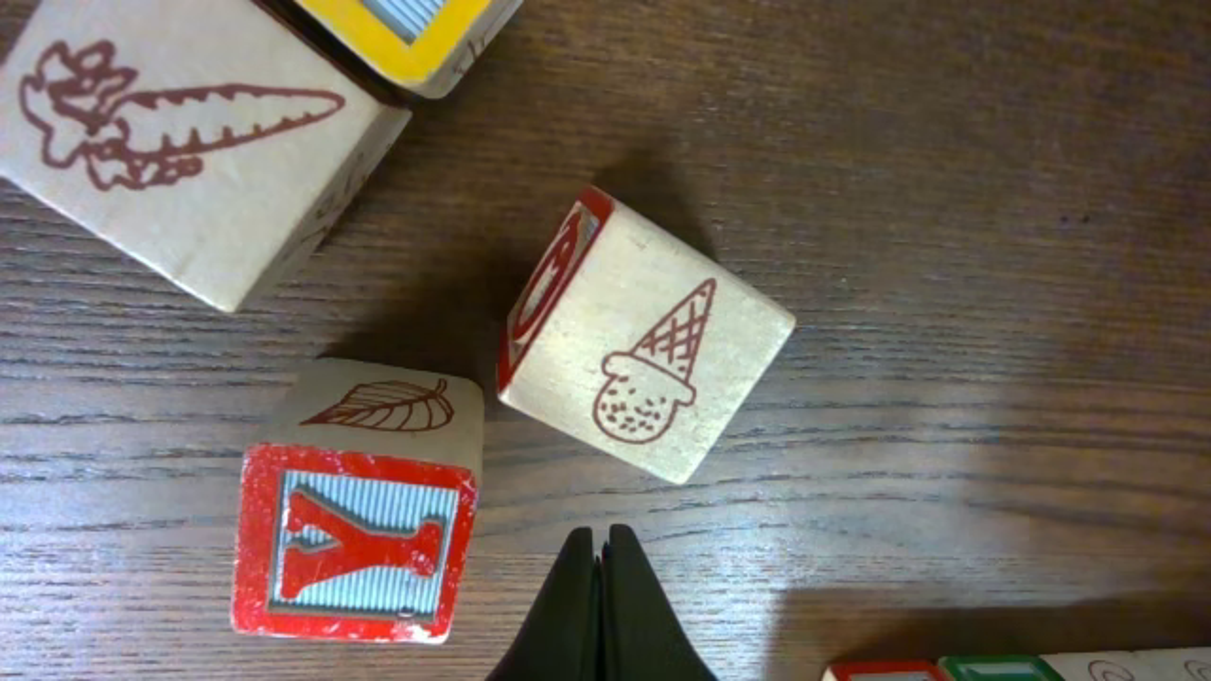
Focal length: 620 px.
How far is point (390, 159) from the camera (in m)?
0.10
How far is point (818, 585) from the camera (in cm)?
14.0
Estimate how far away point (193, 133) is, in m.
0.06
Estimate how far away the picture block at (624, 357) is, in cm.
8.2
